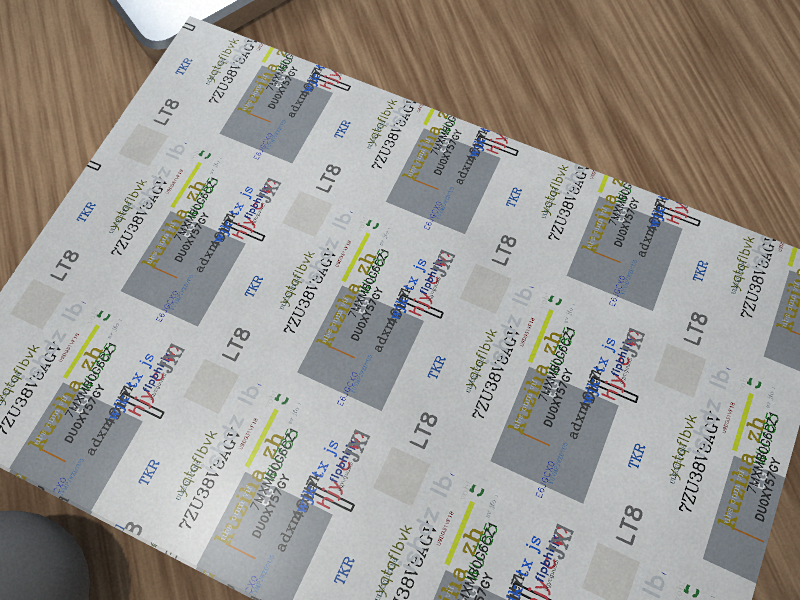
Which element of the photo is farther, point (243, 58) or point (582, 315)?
point (243, 58)

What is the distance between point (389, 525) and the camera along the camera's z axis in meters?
0.174

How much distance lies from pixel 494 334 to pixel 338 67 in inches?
4.92

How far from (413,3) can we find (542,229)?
0.388 ft

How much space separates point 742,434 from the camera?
18.0 centimetres

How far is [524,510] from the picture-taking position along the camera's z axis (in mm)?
174

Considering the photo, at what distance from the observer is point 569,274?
0.640ft

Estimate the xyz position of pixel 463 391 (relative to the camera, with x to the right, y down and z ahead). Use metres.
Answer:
(0.017, 0.024, 0.185)

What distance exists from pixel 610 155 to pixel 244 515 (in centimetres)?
16.7

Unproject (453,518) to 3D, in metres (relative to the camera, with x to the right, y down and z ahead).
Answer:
(0.013, 0.055, 0.174)

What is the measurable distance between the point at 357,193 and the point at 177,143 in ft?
0.190

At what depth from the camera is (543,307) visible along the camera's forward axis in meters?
0.192

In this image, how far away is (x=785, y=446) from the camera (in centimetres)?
17.9

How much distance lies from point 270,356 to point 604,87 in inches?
6.13

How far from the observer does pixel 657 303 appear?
192mm

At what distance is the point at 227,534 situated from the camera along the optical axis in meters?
0.174

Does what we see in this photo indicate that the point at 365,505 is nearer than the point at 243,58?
Yes

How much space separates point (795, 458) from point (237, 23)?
0.782 ft

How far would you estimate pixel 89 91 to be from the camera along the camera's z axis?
0.830 ft

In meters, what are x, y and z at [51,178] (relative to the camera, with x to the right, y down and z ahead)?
(-0.121, -0.042, 0.241)

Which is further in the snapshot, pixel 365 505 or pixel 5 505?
pixel 5 505
